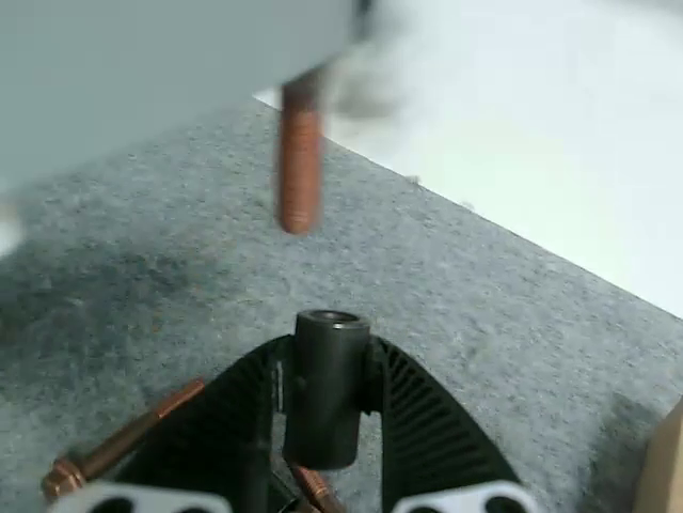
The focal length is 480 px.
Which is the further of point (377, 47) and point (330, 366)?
point (377, 47)

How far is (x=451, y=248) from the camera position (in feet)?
1.32

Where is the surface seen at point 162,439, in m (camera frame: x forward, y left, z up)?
(0.082, 0.032, -0.031)

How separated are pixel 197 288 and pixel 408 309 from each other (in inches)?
5.34

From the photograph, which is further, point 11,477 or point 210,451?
point 11,477

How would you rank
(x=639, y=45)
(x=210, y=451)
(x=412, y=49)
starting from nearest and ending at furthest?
(x=210, y=451) < (x=639, y=45) < (x=412, y=49)

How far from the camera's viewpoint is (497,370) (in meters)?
0.30

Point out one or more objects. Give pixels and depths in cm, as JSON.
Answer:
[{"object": "black sleeve", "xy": [326, 390], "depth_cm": 11.2}]

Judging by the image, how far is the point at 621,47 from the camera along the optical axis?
1.171 ft

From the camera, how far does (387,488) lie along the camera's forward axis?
7.9cm

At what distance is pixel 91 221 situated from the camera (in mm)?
317

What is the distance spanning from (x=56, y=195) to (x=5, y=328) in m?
0.13

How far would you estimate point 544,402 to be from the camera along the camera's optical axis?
0.28 m

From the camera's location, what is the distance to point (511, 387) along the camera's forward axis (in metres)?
0.29

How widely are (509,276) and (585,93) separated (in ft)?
0.51

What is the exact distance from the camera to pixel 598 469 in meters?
0.25

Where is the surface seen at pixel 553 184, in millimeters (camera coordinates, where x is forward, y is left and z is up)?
(420, -173, 63)

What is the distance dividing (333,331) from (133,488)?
0.175 ft
